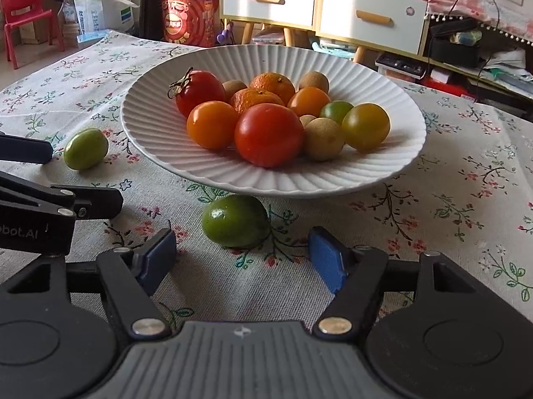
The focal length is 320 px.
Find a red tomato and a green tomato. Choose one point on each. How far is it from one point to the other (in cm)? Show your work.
Red tomato: pixel (268, 134), depth ≈ 16.5 cm
Green tomato: pixel (235, 220), depth ≈ 14.7 cm
Difference across the image ≈ 4.5 cm
Depth difference = 16.5 - 14.7 = 1.8 cm
Total distance = sqrt(difference across the image^2 + depth difference^2) = sqrt(4.5^2 + 1.8^2) = 4.8 cm
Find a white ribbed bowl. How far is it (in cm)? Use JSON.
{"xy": [152, 120], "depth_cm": 19.5}
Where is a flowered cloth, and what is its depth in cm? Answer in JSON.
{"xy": [492, 193], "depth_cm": 18.1}
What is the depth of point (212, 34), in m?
1.357
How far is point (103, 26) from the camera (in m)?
1.359
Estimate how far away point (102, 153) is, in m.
0.208
